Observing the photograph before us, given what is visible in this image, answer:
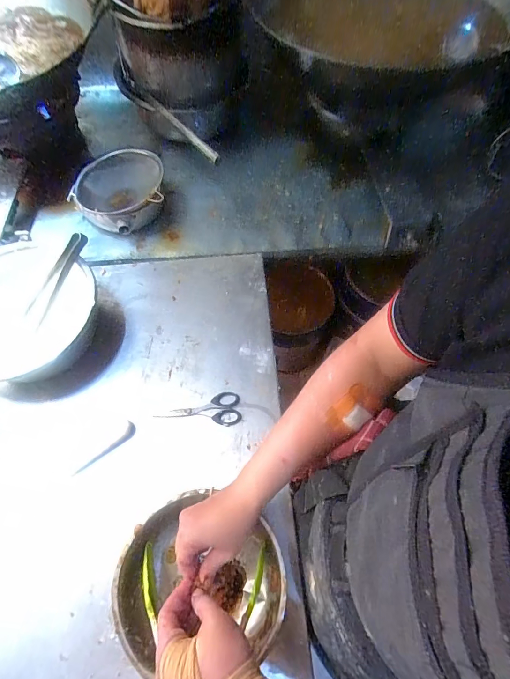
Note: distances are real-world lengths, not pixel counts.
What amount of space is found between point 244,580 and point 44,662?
0.953ft

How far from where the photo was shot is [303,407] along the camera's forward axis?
439mm

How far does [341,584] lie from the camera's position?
1.147 ft

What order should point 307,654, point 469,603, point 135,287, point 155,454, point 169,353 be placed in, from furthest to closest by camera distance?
point 135,287 > point 169,353 > point 155,454 > point 307,654 > point 469,603

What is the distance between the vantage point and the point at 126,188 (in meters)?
0.921

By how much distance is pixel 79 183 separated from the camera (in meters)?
0.847

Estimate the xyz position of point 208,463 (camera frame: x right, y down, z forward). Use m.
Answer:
(-0.077, 0.206, 0.612)

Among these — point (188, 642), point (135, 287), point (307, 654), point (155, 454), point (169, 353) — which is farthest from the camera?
point (135, 287)

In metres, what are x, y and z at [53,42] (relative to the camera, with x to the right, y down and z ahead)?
(-0.474, -0.701, 0.870)

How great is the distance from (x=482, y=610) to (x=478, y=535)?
1.10 inches

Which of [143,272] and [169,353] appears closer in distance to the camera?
[169,353]

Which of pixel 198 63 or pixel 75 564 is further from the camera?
pixel 198 63

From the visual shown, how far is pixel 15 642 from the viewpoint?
51.7 cm

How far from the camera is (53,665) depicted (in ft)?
1.656

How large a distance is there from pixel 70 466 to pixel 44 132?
774 mm

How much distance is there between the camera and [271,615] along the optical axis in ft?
1.634

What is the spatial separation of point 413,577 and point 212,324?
1.948 feet

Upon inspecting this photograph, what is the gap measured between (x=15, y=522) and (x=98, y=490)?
0.138 metres

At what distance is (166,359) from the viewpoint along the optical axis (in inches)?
28.04

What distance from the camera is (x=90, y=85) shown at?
1.236 meters

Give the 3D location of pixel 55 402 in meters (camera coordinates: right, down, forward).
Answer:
(-0.372, 0.118, 0.688)

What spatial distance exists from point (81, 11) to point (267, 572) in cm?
132.8

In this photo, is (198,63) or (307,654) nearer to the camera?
(307,654)
